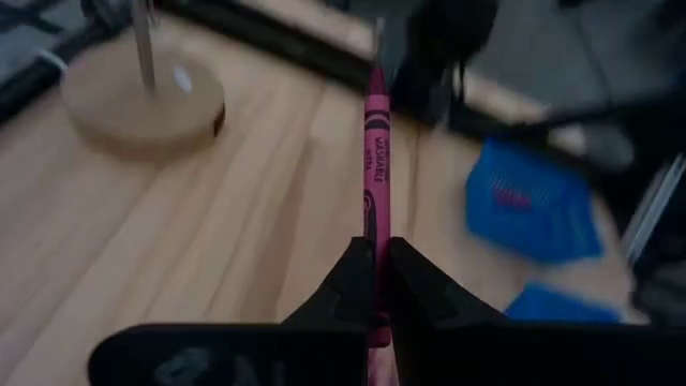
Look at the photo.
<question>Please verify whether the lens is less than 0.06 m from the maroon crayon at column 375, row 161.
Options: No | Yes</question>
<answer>No</answer>
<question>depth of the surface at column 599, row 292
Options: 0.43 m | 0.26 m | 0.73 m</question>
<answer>0.43 m</answer>
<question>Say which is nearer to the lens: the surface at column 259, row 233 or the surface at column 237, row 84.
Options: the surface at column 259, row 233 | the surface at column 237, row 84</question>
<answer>the surface at column 259, row 233</answer>
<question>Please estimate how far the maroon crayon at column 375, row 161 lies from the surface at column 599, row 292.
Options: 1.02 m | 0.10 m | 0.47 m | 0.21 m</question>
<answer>0.47 m</answer>
